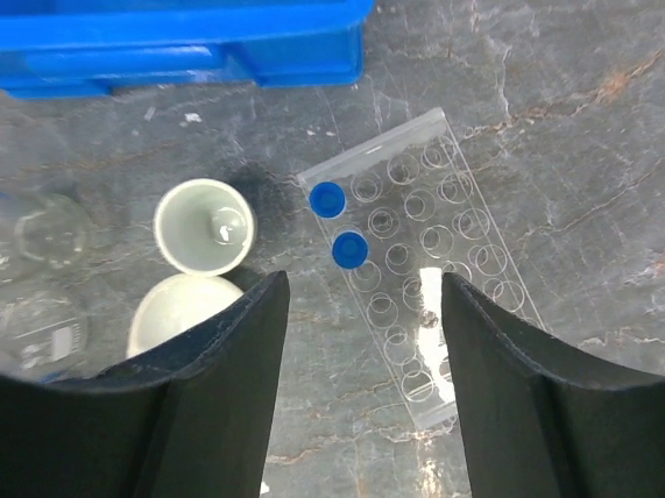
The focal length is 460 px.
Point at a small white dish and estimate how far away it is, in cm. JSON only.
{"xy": [182, 300], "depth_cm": 22.4}
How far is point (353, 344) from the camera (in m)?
0.245
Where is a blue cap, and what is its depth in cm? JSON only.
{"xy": [351, 247], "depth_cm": 16.3}
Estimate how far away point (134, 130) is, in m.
0.244
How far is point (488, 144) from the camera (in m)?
0.247
